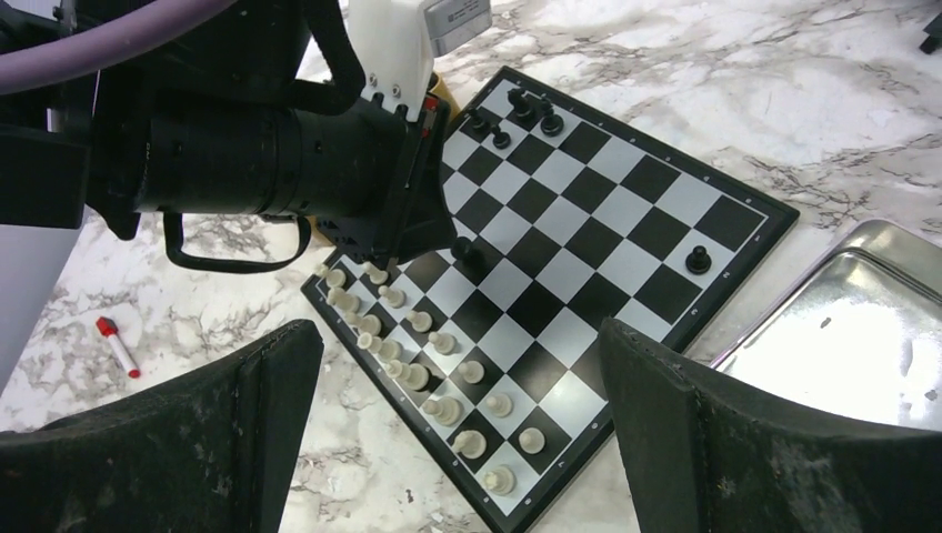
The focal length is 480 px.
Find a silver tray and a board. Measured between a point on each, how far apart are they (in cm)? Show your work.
Silver tray: at (839, 350), depth ≈ 28.0 cm
Board: at (587, 208), depth ≈ 36.2 cm
Gap in the image plane ≈ 16.0 cm
Depth gap = 36.2 − 28.0 = 8.2 cm
Distance = √(gap in the image plane² + depth gap²) = √(16.0² + 8.2²) = 18.0 cm
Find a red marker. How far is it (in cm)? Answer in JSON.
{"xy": [106, 327], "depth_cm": 53.9}
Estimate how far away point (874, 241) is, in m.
0.295
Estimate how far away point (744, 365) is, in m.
0.296
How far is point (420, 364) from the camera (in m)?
0.361
